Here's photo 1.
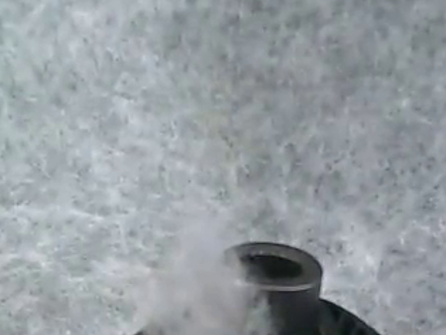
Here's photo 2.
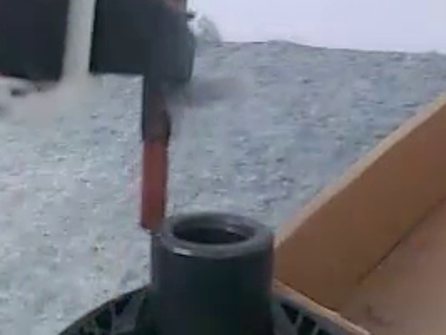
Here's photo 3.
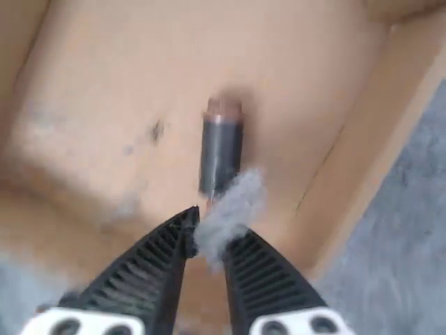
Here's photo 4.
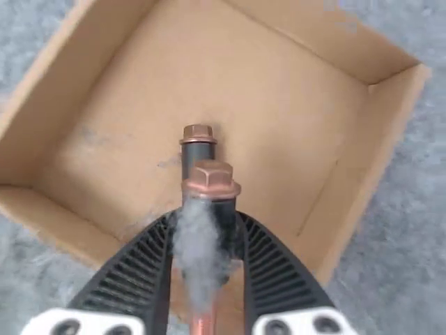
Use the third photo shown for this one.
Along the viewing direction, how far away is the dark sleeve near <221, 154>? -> 0.147 m
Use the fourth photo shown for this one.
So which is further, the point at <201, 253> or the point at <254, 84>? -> The point at <254, 84>
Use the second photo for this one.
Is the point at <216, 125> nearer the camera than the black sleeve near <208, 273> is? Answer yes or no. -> No
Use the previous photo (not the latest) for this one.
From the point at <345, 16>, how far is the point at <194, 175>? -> 0.103 m
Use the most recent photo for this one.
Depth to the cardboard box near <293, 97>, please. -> 0.206 m
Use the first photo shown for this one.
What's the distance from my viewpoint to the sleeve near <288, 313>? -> 0.111 m
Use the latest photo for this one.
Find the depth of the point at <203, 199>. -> 0.111 m
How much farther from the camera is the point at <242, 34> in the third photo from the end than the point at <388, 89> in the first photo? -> 0.371 m
